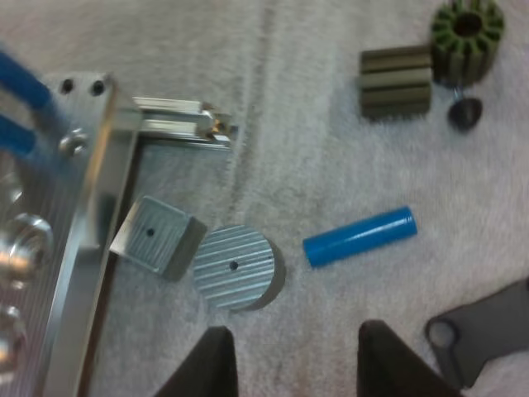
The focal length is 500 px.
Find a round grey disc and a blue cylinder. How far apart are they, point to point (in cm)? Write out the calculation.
Round grey disc: pixel (237, 266), depth ≈ 27.4 cm
Blue cylinder: pixel (366, 235), depth ≈ 27.7 cm
Offset in the image plane ≈ 7.3 cm
Depth offset = 27.7 − 27.4 = 0.3 cm
Distance = √(offset in the image plane² + depth offset²) = √(7.3² + 0.3²) = 7.3 cm
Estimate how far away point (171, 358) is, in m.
0.30
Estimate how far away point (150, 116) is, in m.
0.32
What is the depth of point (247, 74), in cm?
33.6
